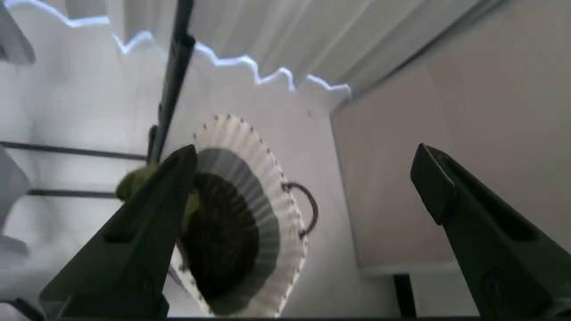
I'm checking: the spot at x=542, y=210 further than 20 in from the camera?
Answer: Yes.
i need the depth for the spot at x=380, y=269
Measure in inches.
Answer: About 46.1 in.
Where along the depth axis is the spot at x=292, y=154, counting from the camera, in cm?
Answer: About 133.1 cm.
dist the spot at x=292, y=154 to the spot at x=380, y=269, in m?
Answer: About 0.614 m.
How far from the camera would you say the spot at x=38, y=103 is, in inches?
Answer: About 36.7 in.
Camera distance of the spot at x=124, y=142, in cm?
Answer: About 101.5 cm.
